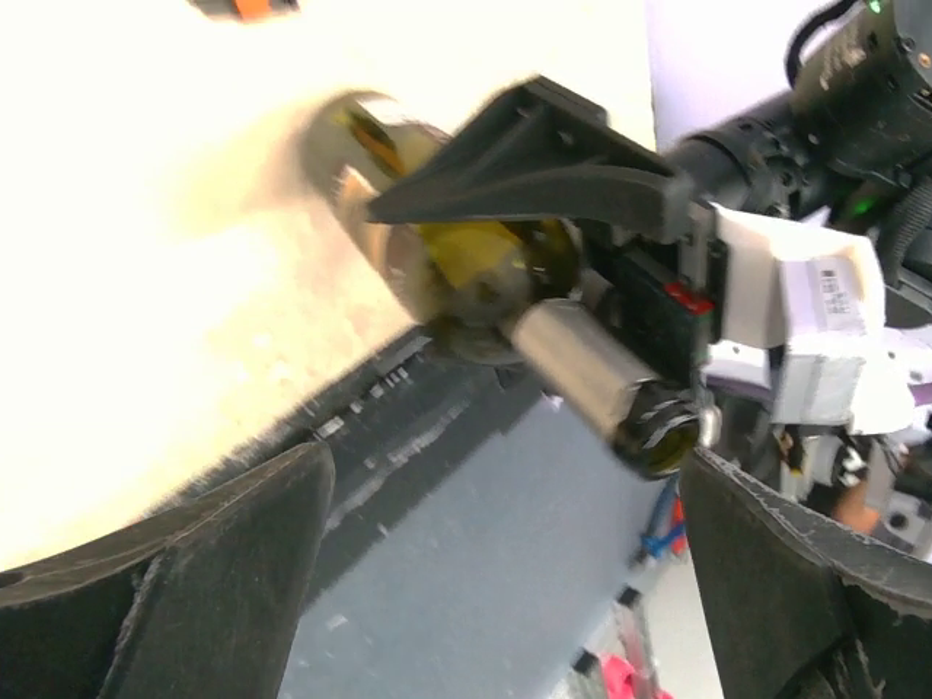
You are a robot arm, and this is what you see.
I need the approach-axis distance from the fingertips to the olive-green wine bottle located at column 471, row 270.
About 104 millimetres
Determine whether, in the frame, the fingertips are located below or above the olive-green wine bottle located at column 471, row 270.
Below
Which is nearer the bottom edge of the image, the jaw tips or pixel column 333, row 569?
Pixel column 333, row 569
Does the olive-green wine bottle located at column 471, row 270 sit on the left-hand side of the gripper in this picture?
Yes
